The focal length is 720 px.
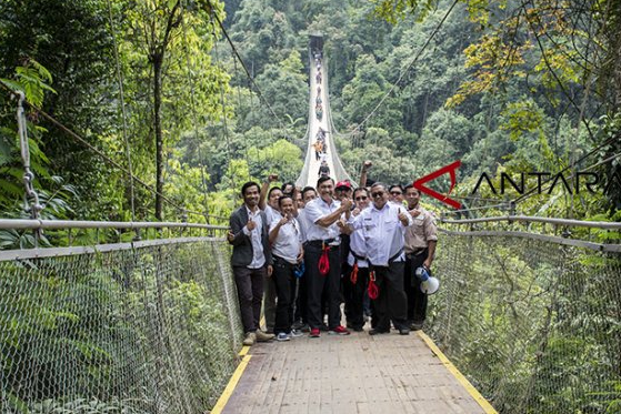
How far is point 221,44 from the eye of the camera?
126 feet

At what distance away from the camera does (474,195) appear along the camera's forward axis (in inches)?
307

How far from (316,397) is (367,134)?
28249 millimetres

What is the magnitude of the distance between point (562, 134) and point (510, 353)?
45.6ft

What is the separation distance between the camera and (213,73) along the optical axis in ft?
31.3

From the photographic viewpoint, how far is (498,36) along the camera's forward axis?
22.2 feet

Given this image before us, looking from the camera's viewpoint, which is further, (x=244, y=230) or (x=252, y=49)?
(x=252, y=49)

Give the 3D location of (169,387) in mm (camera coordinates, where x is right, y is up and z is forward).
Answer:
(-534, -685, 2736)

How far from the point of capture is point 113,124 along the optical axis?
6433mm

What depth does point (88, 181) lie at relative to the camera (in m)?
5.71

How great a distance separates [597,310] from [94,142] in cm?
465

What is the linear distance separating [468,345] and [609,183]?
46.4 inches

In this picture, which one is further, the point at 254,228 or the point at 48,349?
the point at 254,228

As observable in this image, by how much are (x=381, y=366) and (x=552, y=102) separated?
3.33m

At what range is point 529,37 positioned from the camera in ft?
27.1

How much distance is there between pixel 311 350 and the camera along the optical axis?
4508 mm

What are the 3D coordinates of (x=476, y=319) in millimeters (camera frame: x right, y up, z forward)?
(922, -624, 3995)

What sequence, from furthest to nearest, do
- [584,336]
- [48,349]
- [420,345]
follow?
[420,345], [584,336], [48,349]

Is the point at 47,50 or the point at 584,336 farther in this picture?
the point at 47,50

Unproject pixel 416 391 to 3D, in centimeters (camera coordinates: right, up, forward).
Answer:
(50, -87, 338)

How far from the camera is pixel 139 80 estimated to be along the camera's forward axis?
28.2 feet

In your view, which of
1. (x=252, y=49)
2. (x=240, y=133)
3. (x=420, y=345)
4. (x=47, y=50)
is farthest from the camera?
(x=252, y=49)

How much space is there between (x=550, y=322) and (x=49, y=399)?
1.94 meters
